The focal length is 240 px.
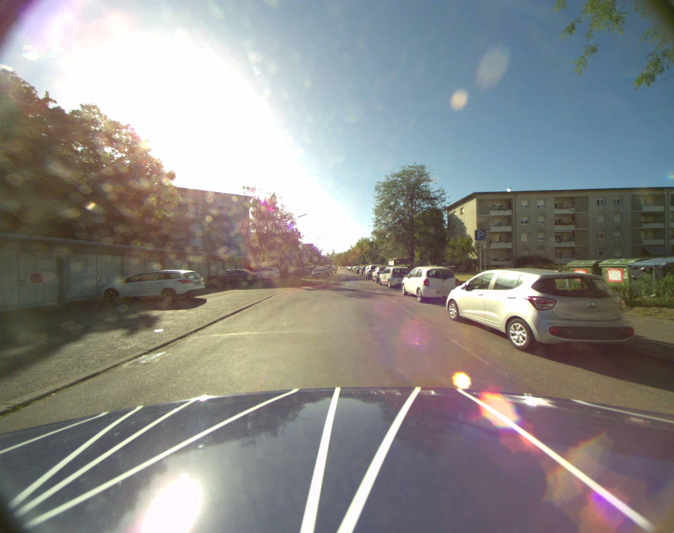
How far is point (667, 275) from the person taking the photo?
7.69 metres

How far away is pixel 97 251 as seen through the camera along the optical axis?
38.4 feet

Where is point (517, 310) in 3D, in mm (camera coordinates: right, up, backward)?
(3262, -757, -4313)

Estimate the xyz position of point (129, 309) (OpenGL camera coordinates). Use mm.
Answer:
(-8885, -1701, -10093)

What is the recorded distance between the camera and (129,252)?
13348 mm

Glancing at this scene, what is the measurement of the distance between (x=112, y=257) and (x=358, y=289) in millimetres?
13952

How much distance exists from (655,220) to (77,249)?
7180 cm

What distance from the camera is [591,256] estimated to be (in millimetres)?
39007

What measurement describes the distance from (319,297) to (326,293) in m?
2.28

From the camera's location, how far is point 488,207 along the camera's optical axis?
3933 centimetres

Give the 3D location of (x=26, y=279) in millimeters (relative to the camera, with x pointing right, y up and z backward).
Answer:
(-12035, -382, -9135)

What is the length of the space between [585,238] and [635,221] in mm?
8647

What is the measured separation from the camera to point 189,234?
43963 millimetres

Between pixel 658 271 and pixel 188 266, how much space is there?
978 inches

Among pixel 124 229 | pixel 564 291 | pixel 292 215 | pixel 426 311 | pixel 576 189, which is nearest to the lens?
pixel 564 291

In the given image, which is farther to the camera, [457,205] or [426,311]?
[457,205]

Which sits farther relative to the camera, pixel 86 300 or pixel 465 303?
pixel 86 300

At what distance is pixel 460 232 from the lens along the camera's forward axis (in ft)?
148

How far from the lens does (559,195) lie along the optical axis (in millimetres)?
38909

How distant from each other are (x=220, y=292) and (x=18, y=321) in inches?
351

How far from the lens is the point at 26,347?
5233 millimetres

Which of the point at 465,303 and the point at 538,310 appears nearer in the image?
the point at 538,310

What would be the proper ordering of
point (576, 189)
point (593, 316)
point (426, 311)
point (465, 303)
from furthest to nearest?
1. point (576, 189)
2. point (426, 311)
3. point (465, 303)
4. point (593, 316)
